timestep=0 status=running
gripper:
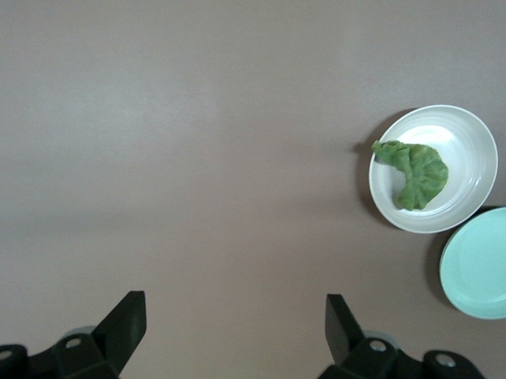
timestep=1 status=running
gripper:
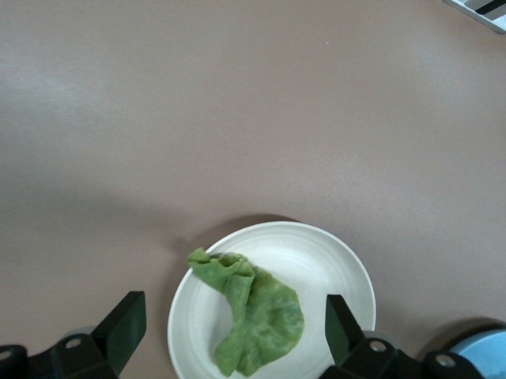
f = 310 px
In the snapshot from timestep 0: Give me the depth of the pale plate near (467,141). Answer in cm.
46.9
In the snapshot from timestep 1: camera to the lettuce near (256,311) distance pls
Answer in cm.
29.1
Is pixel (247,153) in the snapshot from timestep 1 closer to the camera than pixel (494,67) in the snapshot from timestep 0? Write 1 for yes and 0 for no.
1
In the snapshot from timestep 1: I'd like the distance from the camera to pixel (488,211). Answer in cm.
34.3
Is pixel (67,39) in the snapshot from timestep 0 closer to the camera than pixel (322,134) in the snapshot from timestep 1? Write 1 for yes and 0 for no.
0
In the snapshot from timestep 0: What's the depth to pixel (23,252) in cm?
51.5
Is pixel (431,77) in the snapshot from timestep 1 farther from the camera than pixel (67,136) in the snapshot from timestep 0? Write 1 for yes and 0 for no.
0
